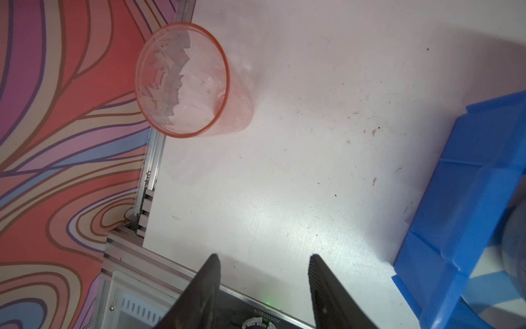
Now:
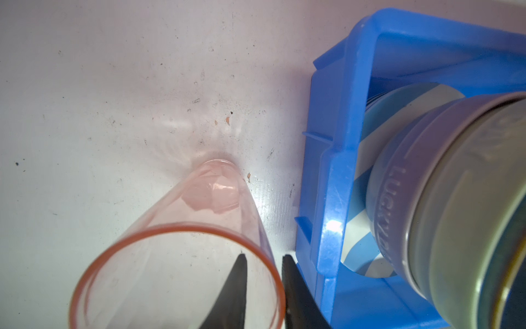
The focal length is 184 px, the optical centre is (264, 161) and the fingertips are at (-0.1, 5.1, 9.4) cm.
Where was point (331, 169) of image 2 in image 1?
[490, 180]
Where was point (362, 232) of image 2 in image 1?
[486, 268]
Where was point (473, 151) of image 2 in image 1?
out of view
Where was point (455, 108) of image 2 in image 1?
out of view
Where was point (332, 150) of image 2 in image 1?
[493, 166]
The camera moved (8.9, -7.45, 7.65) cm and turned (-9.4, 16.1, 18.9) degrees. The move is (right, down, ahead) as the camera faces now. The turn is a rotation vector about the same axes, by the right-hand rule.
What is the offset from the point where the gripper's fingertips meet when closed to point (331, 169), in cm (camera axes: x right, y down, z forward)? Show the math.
In image 1: (490, 180)
Lens distortion: small
Without the rotation = (490, 180) rotated by (9.4, -16.1, -18.9) degrees = (387, 98)
Parallax in y = 98 - 169 = -71 px
Pixels from centre = 98 - 161 = -63 px
Depth = (focal length · move down - pixels from centre · move ahead) / parallax = (184 · (-7.45) - (-63) · 7.65) / (-71) = (-1370.8 - (-481.95)) / (-71) = -888.85 / (-71) = 12.5 cm
Right of the camera = (x - centre x) · depth / focal length = (331 - 264) · 12.5 / 184 = 4.6 cm
Down from the camera = (y - centre y) · depth / focal length = (169 - 161) · 12.5 / 184 = 0.5 cm
Offset = (right, down, depth) - fingertips = (4.6, 0.5, 12.5) - (-0.1, 5.1, 9.4) = (4.7, -4.6, 3.1) cm
Between the fingers? no
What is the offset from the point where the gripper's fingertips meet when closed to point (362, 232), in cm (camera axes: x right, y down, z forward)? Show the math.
In image 1: (486, 268)
Lens distortion: small
Without the rotation = (486, 268) rotated by (9.4, -16.1, -18.9) degrees = (395, 164)
Parallax in y = 164 - 232 = -68 px
Pixels from centre = 164 - 161 = 3 px
Depth = (focal length · move down - pixels from centre · move ahead) / parallax = (184 · (-7.45) - 3 · 7.65) / (-68) = (-1370.8 - 22.95) / (-68) = -1393.75 / (-68) = 20.5 cm
Right of the camera ≈ 10.9 cm
Down from the camera ≈ 7.3 cm
Offset = (right, down, depth) - fingertips = (10.9, 7.3, 20.5) - (-0.1, 5.1, 9.4) = (11.0, 2.2, 11.1) cm
Between the fingers? no
